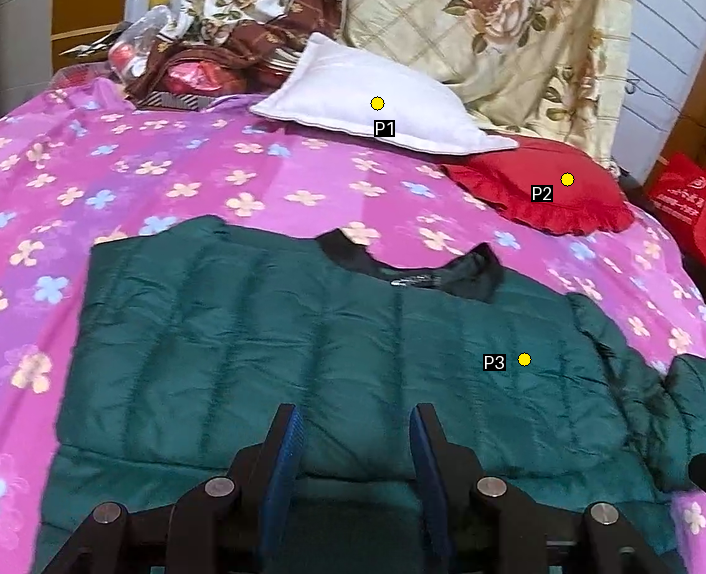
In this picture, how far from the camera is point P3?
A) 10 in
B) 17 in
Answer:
A)
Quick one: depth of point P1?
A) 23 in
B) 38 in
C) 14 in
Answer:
A)
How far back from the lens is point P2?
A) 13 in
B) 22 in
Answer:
B)
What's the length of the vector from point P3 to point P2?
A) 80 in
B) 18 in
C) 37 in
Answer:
B)
